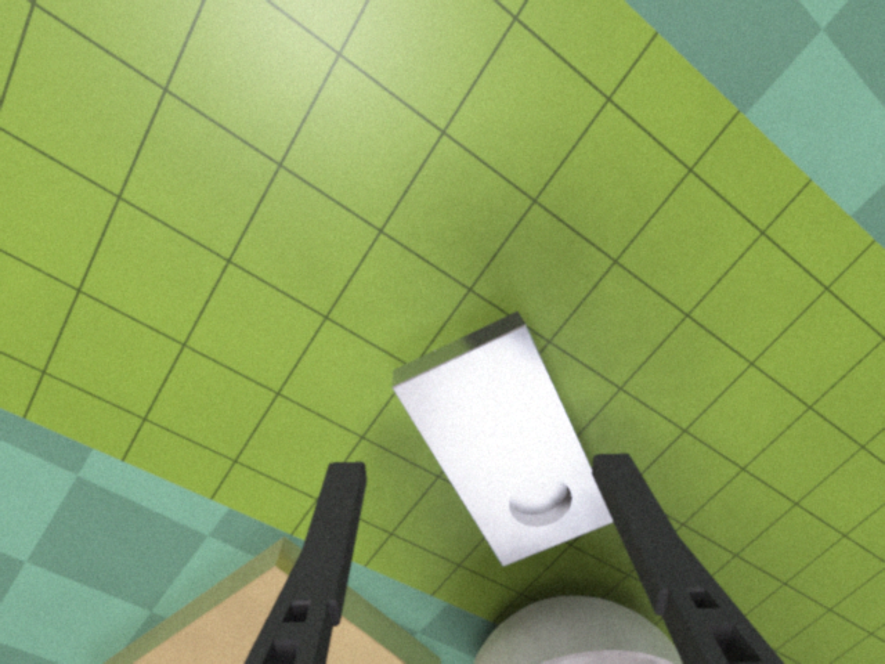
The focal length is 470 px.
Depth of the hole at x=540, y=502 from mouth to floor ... 0.7 cm
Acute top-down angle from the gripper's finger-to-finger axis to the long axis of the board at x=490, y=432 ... 65°
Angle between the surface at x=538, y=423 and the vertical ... 90°
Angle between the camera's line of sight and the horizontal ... 67°
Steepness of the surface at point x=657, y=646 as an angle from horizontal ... 87°
